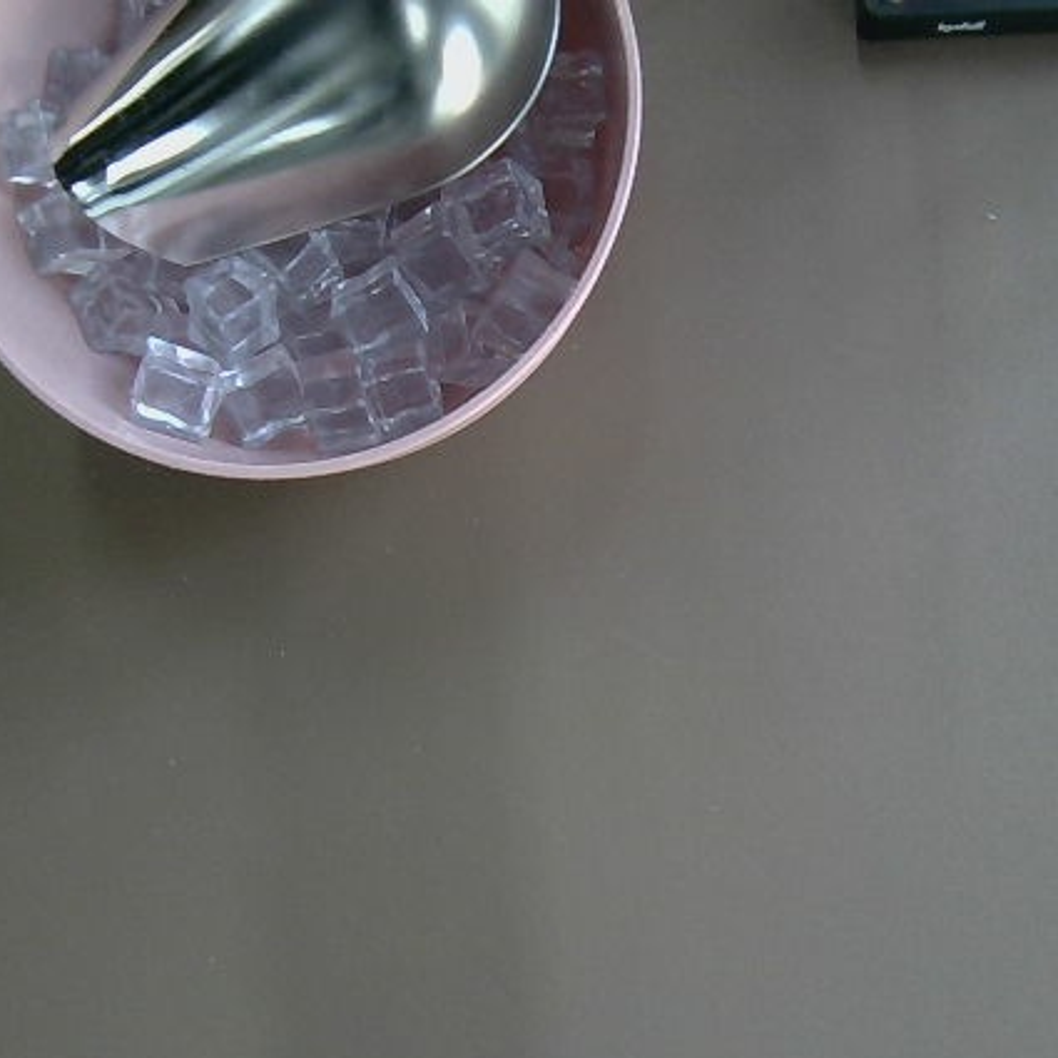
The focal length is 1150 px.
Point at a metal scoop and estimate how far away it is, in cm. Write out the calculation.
Position in the image: (255, 123)
Edges: (60, 131), (509, 131)
Apparent size = 509 - 60 = 449 px
Actual size ~ 13.6 cm
Depth = focal length * actual size / apparent size = 1150 * 13.6 / 449 = 34.8 cm
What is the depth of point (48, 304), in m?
0.358
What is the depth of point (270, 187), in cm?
33.5
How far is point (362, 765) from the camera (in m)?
0.408
